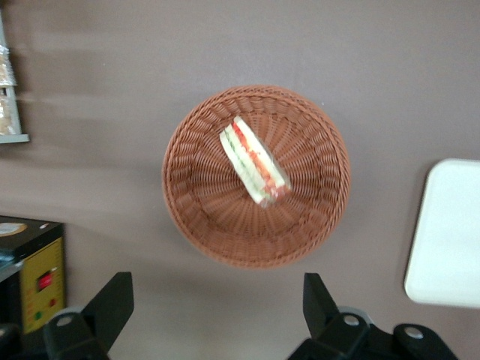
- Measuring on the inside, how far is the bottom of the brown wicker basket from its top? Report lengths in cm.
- approximately 4.5 cm
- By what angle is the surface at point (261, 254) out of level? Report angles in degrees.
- approximately 52 degrees
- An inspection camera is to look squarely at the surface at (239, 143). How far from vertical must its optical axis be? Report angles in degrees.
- approximately 51 degrees
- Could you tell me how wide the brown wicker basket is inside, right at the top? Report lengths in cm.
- approximately 27.5 cm
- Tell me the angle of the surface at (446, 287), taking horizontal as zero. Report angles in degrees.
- approximately 0 degrees
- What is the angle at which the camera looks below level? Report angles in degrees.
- approximately 78 degrees
